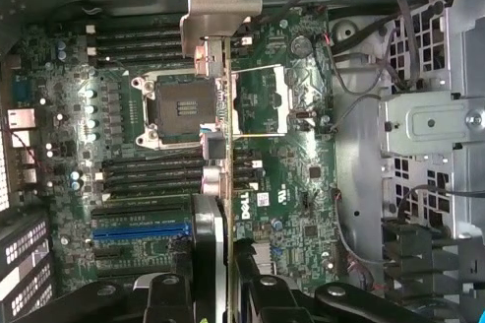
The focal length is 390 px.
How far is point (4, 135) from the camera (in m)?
0.339
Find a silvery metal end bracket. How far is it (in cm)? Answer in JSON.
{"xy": [422, 122], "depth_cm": 30.1}
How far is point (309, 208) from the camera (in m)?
0.384
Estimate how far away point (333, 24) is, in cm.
39.0
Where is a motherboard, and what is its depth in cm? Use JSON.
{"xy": [111, 108], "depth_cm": 37.0}
